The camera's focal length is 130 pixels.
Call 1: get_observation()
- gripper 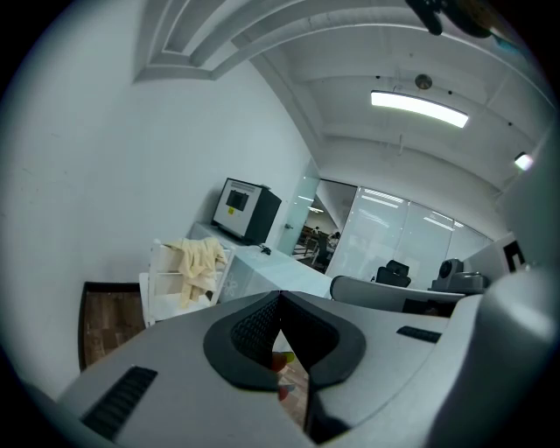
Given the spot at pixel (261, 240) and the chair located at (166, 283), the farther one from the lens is the spot at pixel (261, 240).
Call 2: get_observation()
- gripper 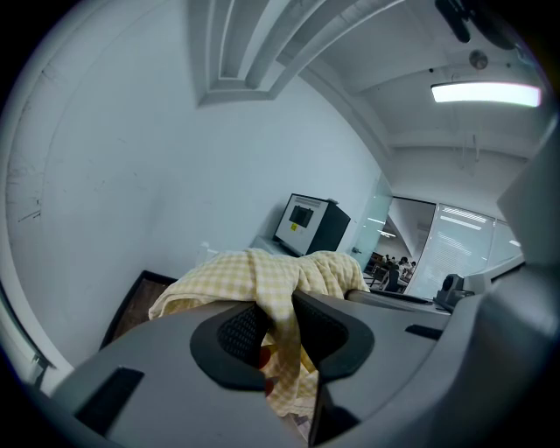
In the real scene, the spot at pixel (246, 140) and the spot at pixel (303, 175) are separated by 0.65m, point to point.
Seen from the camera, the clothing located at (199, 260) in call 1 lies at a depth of 0.43m.
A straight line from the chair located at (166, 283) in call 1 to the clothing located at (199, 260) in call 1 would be 0.18m long.
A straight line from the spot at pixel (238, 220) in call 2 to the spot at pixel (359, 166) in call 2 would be 1.77m long.
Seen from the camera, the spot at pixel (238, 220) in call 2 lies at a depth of 1.14m.
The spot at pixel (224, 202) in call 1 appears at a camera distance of 1.09m.
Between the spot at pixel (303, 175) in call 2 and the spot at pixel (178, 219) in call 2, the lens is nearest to the spot at pixel (178, 219) in call 2.
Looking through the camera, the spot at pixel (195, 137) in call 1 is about 0.86m away.
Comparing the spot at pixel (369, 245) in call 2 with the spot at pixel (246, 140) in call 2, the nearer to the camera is the spot at pixel (246, 140) in call 2.
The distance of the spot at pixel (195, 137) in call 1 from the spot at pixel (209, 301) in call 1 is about 1.23m.
